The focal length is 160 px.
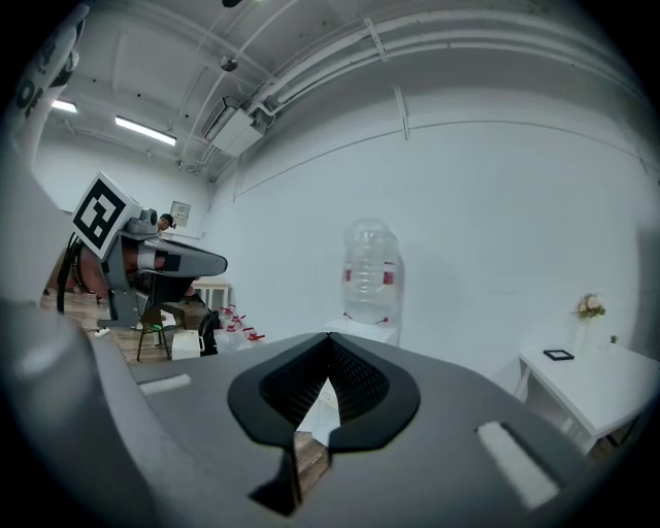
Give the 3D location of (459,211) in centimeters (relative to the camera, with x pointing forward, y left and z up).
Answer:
(66.8, -68.2, 23.7)

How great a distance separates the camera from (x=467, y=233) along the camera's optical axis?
63.7 cm

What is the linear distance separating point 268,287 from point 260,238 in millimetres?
559

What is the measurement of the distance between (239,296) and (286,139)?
2.11 meters

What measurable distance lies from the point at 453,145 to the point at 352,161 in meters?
0.72

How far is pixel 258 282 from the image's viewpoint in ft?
5.04

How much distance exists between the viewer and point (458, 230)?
2.186ft

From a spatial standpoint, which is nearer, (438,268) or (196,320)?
(438,268)

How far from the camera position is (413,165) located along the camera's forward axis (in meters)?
0.83

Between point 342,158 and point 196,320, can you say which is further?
point 196,320

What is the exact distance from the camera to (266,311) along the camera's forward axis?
1.40m

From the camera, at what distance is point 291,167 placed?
4.987 feet

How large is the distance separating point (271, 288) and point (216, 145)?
251.6cm

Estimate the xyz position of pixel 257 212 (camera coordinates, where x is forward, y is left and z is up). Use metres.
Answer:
(1.763, 0.895, 0.535)

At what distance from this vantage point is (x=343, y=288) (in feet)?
2.41

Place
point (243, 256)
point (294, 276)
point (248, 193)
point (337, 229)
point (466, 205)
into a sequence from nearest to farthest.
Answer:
point (466, 205), point (337, 229), point (294, 276), point (243, 256), point (248, 193)

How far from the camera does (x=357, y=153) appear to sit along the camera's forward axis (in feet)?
3.52

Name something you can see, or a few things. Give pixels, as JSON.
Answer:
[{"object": "table", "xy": [593, 387]}, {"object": "spare bottles", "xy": [239, 323]}]
